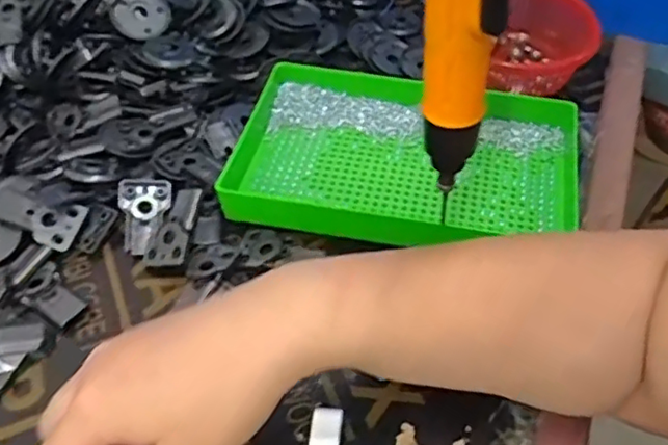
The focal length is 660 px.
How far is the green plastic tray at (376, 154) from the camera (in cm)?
49.9
